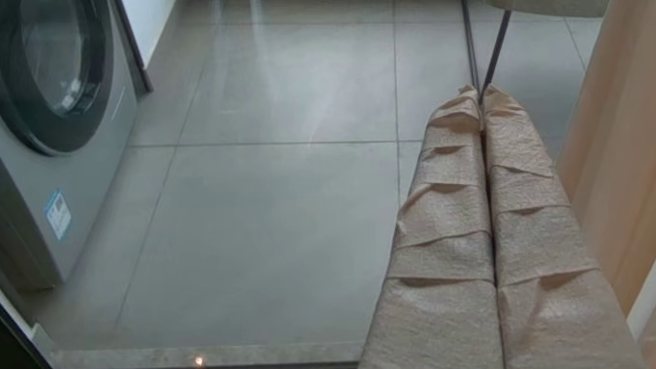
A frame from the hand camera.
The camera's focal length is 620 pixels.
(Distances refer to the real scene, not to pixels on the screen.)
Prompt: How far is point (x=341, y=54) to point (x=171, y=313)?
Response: approximately 869 mm

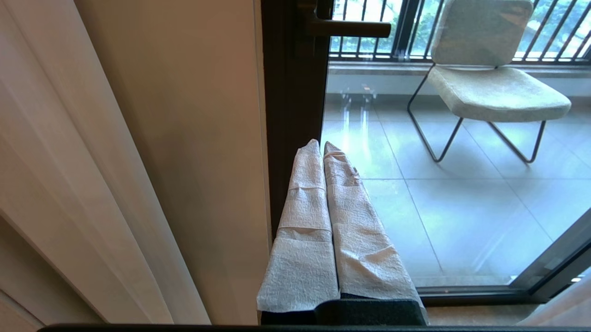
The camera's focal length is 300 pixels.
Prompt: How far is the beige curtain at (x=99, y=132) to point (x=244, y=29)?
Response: approximately 219 mm

